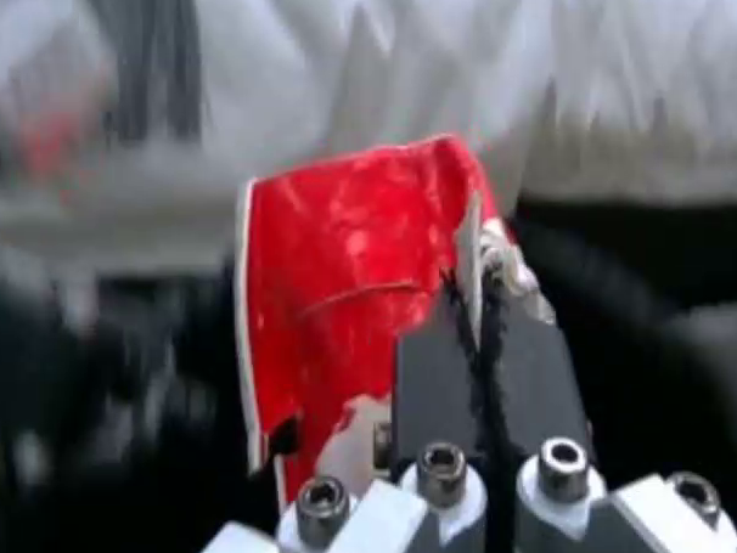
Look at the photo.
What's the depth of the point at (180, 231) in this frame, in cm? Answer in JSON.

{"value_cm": 52.3}

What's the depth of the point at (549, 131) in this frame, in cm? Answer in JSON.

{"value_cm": 63.2}

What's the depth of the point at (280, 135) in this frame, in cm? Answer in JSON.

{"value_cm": 52.0}

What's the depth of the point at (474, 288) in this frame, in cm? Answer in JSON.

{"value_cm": 13.5}

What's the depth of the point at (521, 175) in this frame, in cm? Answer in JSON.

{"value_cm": 62.6}

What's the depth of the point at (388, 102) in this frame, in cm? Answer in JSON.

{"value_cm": 55.2}

